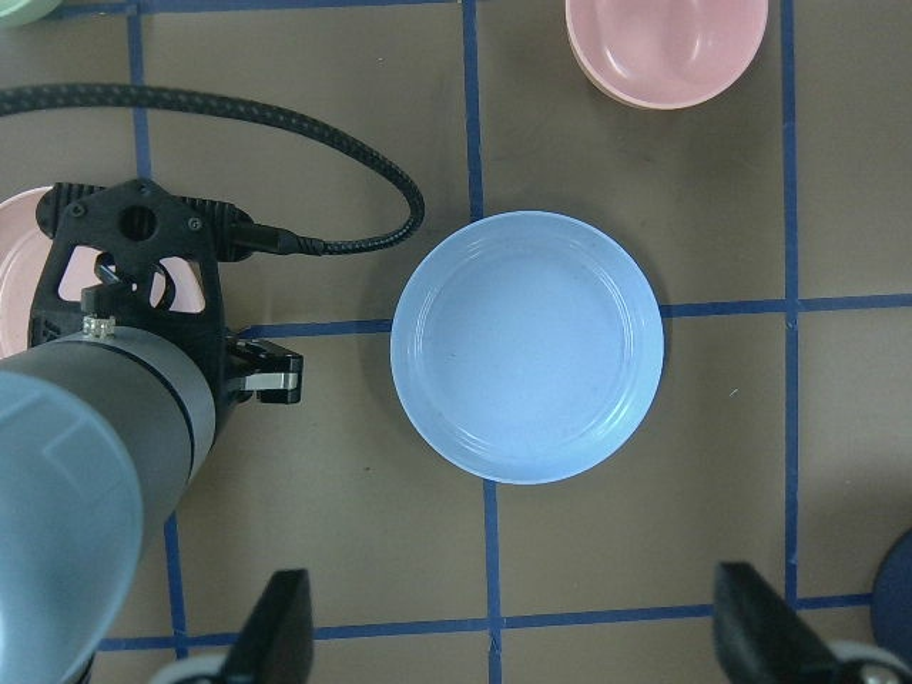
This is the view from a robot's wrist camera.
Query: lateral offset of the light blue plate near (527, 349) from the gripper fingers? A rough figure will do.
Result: Measured sideways from the fingers, the position of the light blue plate near (527, 349) is 4 centimeters to the right.
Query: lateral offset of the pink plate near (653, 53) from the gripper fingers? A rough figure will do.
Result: Measured sideways from the fingers, the position of the pink plate near (653, 53) is 13 centimeters to the right.
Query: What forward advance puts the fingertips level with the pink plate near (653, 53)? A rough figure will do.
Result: Only counting the approach direction, the pink plate near (653, 53) is forward of the fingertip plane by 35 centimeters.
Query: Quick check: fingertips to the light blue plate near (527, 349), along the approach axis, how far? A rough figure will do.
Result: The forward offset of the light blue plate near (527, 349) from the gripper's fingertips along the gripper's axis is 34 centimeters.
